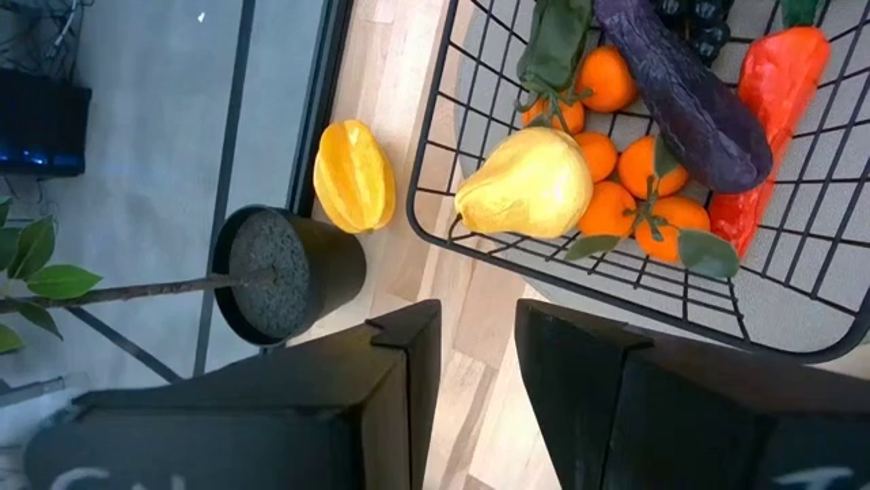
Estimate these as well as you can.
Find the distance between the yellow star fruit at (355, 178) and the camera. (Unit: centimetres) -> approximately 41.0 cm
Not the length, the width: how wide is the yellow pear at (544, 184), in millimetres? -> approximately 82 mm
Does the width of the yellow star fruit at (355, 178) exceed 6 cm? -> yes
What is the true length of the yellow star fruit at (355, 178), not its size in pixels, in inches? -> approximately 4.2 in
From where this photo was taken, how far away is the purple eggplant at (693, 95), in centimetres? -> approximately 26.6 cm
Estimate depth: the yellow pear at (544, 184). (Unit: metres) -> approximately 0.284 m
